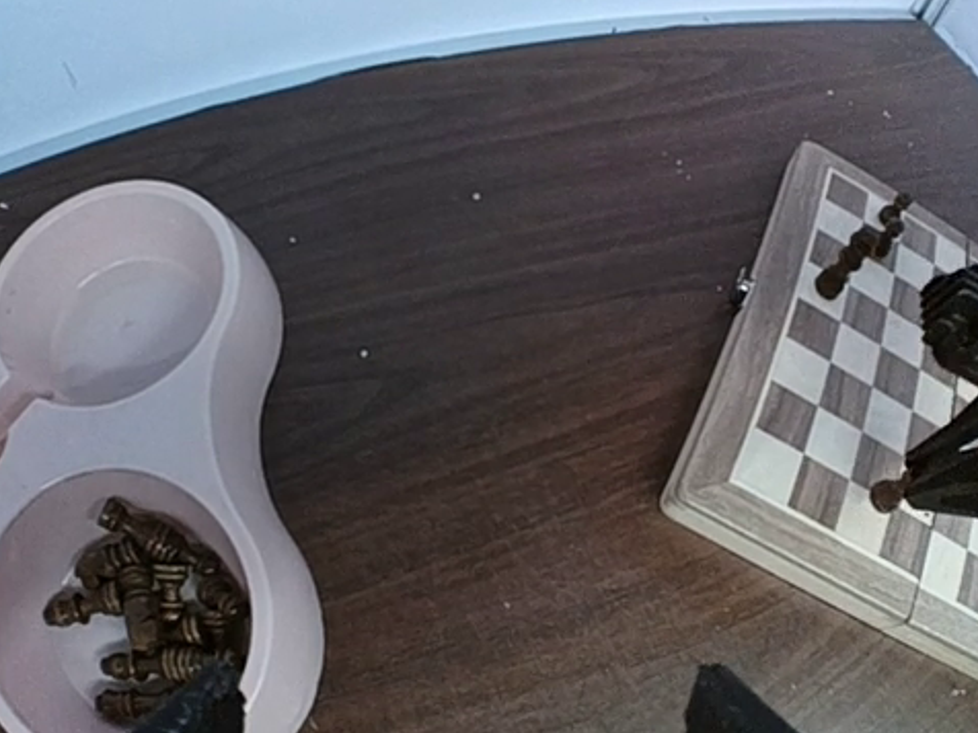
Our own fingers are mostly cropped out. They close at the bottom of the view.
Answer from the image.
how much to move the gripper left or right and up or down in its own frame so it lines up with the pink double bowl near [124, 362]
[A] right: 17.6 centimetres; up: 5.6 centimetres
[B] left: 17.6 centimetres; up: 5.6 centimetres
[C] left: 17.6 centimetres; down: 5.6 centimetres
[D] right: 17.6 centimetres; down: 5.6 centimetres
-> [C]
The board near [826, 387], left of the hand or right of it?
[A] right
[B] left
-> [A]
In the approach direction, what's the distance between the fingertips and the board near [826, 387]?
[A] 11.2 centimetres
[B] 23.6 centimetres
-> [B]
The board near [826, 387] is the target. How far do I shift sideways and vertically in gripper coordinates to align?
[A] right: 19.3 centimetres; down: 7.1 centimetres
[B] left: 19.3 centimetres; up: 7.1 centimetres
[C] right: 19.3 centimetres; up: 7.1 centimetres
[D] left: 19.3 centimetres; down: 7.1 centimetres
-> [A]
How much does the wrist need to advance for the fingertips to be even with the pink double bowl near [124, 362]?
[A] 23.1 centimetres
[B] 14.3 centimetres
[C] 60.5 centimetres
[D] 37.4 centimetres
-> [A]
